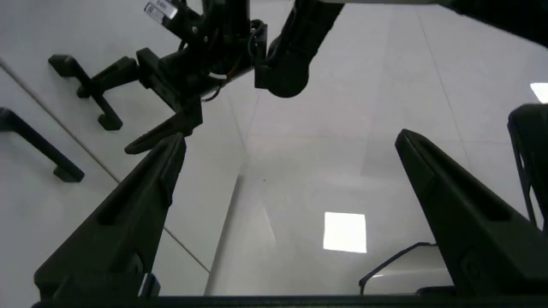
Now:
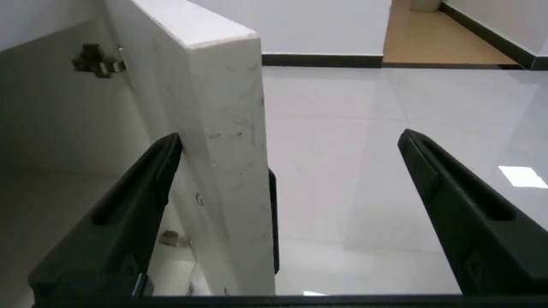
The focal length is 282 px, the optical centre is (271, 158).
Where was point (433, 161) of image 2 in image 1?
on the gripper
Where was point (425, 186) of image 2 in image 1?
on the gripper
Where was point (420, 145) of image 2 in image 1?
on the gripper
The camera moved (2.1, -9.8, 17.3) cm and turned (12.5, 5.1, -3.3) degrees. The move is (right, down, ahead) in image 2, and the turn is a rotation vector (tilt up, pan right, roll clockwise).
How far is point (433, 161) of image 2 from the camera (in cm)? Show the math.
In image 1: it moves with the camera, so can't triangulate
Depth by eye ~ 9.8 cm
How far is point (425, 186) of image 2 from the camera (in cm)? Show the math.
In image 1: it moves with the camera, so can't triangulate
Depth by eye ~ 9.8 cm
